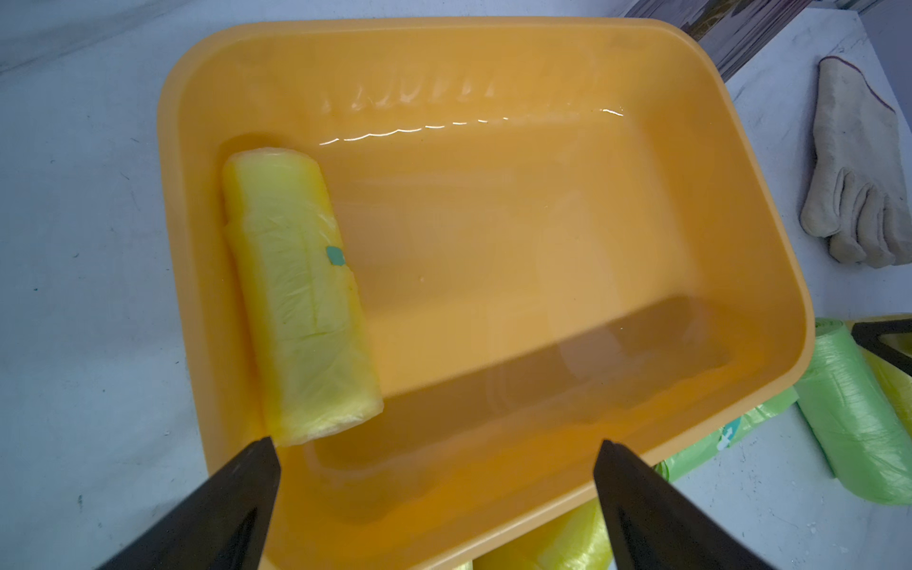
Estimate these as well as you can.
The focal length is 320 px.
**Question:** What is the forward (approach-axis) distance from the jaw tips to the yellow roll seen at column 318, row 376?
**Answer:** 50 mm

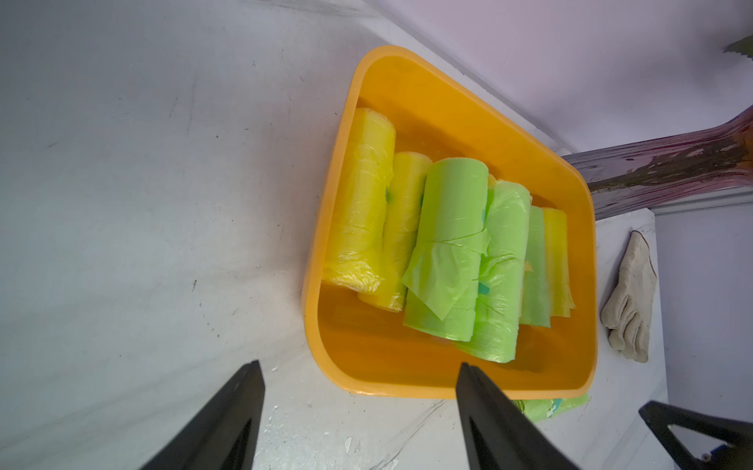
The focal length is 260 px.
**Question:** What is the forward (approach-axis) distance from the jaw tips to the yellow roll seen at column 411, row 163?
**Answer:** 172 mm

